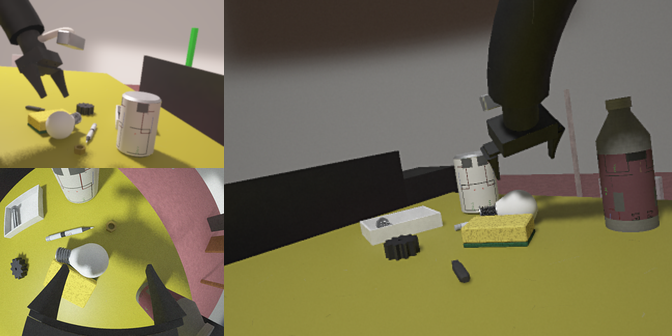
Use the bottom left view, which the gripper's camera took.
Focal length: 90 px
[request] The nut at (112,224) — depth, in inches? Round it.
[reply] 7 in
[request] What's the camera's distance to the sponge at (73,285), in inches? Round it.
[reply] 6 in
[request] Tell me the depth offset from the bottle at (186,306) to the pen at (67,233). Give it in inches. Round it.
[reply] 3 in
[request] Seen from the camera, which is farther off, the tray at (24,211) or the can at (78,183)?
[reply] the tray
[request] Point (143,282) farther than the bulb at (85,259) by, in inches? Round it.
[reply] 3 in
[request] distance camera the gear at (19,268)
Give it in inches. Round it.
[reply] 5 in
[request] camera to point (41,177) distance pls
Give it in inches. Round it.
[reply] 6 in
